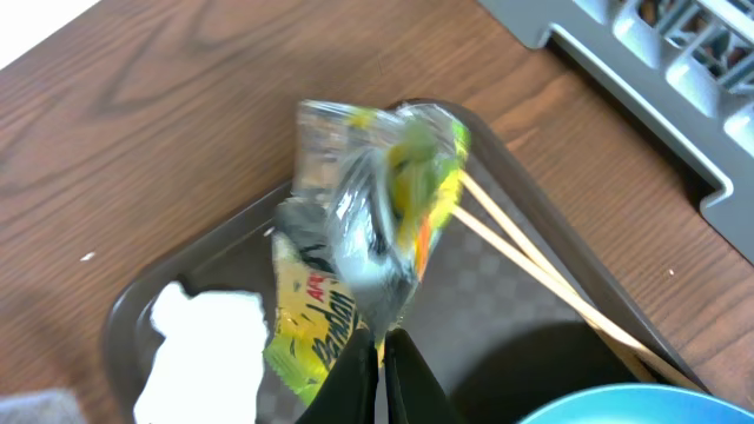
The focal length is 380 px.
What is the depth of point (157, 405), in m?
0.23
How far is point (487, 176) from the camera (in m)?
0.26
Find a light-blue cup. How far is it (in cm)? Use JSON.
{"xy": [624, 404], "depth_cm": 19.2}
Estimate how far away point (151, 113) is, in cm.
30.8
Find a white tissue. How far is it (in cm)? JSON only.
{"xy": [207, 369], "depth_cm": 23.3}
